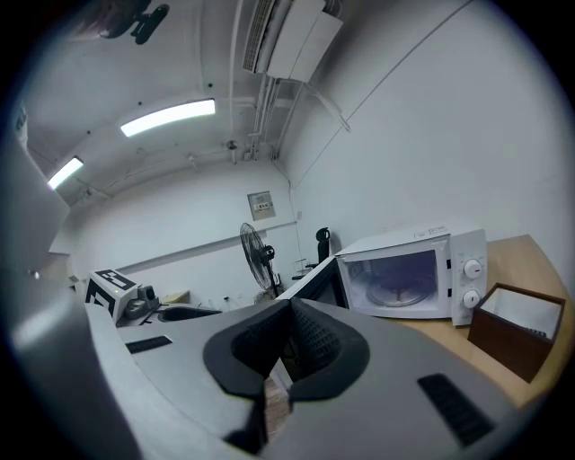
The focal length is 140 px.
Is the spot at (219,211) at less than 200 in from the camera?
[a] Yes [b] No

[a]

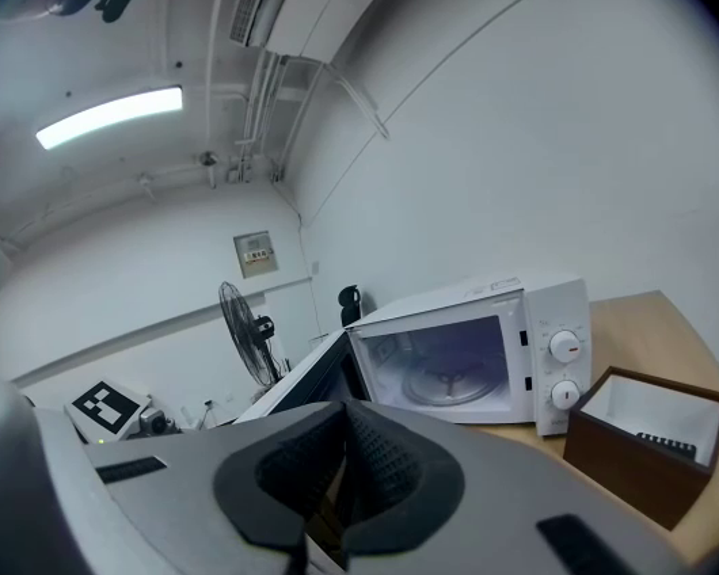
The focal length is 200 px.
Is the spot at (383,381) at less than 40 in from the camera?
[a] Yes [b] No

[a]

